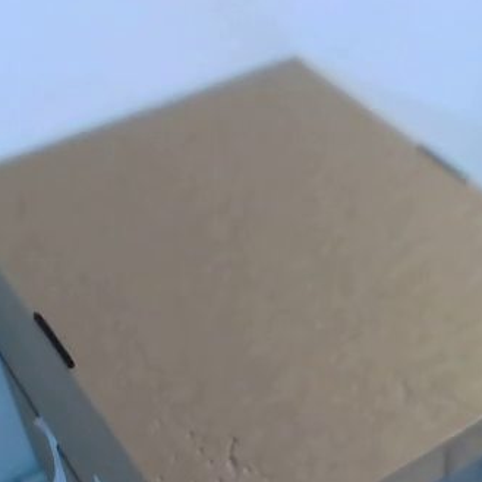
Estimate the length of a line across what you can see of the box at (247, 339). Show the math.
True size ≈ 31.1 cm
Edge pixels: (71, 459), (472, 187)
Size in the image = √((472 − 71)² + (459 − 187)²) = 485 px
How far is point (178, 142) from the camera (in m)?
0.632
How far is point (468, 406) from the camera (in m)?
0.454
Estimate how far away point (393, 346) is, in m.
0.487
